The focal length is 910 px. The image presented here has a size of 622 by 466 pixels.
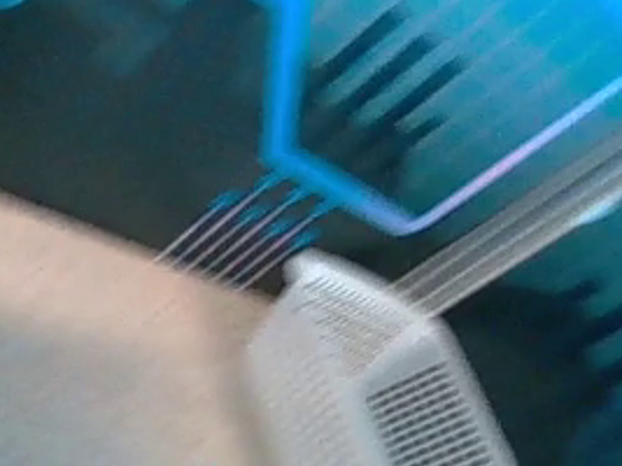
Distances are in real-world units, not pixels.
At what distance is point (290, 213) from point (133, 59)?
241 mm

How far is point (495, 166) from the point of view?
85.9 centimetres

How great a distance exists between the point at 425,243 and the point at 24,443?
1.617 feet

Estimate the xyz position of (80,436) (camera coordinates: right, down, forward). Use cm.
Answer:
(-15.5, 13.7, 59.0)

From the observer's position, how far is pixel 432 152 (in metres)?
0.816

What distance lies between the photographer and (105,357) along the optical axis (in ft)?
2.164

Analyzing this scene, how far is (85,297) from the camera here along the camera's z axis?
0.684 m

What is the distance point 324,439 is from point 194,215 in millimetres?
219

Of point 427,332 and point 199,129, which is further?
point 427,332

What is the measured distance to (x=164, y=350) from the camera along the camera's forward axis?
725mm

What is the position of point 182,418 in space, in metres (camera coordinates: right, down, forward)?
(-0.100, 0.144, 0.691)

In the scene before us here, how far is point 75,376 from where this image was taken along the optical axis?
62.1 centimetres

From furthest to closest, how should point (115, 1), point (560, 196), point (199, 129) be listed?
point (560, 196) > point (199, 129) > point (115, 1)

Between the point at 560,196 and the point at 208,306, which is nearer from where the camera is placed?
the point at 208,306

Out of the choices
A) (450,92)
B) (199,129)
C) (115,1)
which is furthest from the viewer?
(450,92)

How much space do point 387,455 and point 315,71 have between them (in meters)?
0.406

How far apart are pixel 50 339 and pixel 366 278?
329 mm

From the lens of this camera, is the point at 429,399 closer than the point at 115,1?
No

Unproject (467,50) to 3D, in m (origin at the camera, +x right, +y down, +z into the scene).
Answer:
(0.116, -0.139, 0.729)

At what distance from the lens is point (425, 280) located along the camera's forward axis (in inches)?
37.60

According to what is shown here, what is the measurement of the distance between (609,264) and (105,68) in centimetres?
50.4

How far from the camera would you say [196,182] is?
74.2 centimetres

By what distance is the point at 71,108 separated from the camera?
0.633 metres
